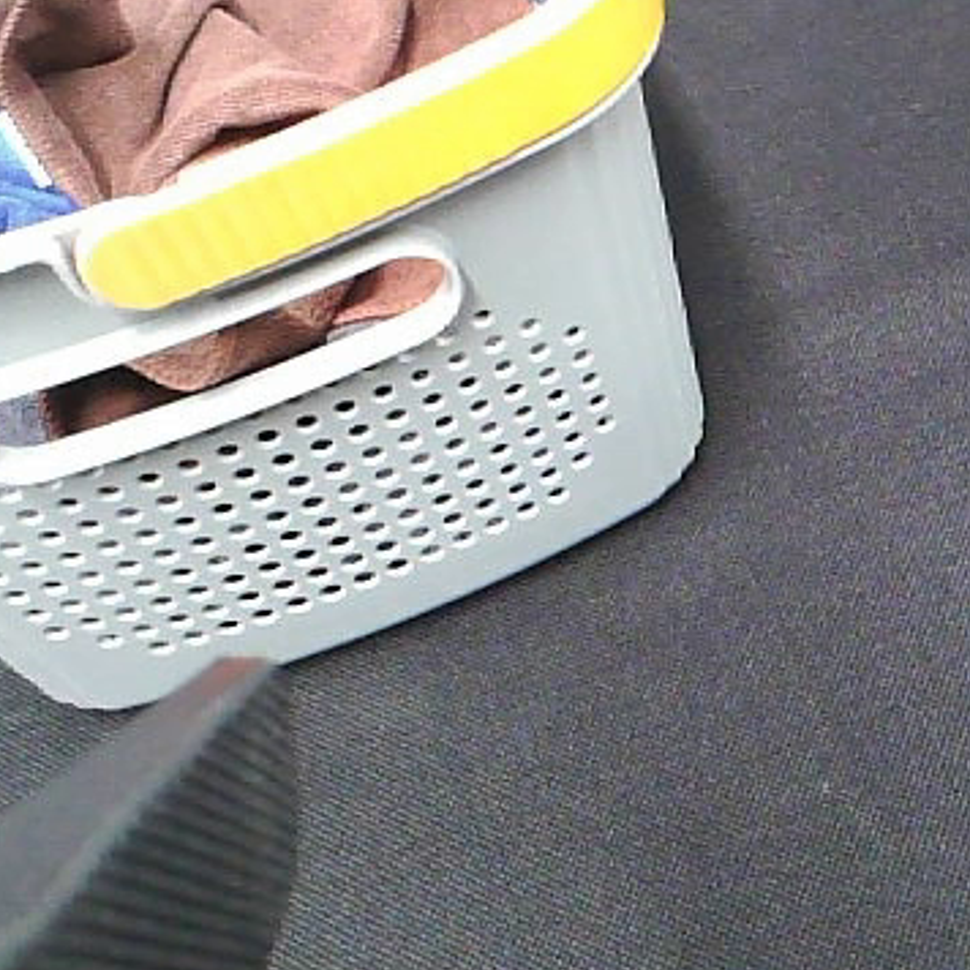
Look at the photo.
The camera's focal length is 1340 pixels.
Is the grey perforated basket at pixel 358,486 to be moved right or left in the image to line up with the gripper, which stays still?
Right
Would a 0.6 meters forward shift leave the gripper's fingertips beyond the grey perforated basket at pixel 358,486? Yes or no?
Yes
